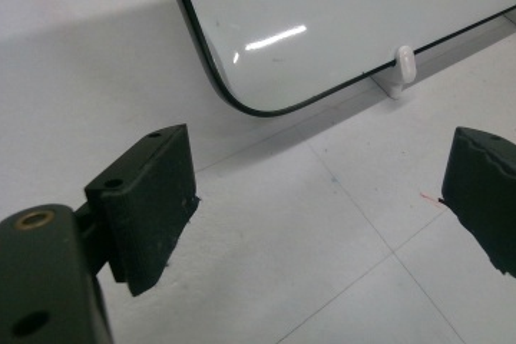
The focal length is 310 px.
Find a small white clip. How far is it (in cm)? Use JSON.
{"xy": [399, 75], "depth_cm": 19.4}
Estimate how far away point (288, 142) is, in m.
0.184
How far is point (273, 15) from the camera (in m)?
0.144
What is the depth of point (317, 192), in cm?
17.1
